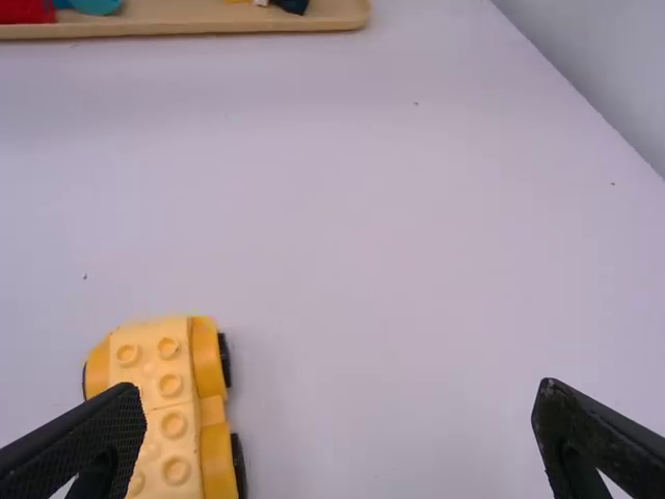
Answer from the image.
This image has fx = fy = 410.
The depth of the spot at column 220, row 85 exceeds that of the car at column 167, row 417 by 184 millimeters.
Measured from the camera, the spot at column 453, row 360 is 225 millimeters away.
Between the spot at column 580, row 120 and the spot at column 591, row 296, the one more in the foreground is the spot at column 591, row 296.
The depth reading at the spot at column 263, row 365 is 211 millimeters.
